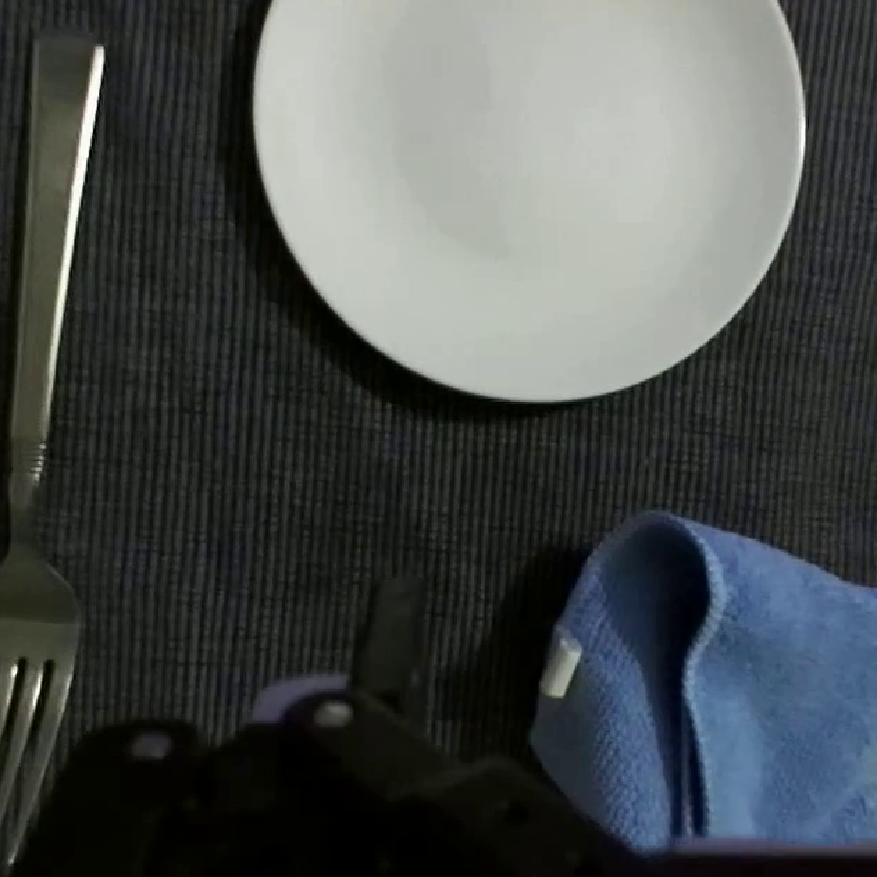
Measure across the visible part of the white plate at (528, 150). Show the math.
True size ≈ 13.5 cm
Opposite edges: (270, 200), (794, 200)
Size in pixels = 794 - 270 = 524 px
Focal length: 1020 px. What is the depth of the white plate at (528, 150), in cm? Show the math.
Depth = focal length · true size / size in pixels = 1020 · 13.5 / 524 = 26.3 cm
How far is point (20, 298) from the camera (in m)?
0.253
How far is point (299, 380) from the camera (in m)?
0.263
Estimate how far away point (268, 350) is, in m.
0.262
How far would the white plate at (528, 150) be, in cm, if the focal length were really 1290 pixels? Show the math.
Depth = focal length · true size / size in pixels = 1290 · 13.5 / 524 = 33.2 cm
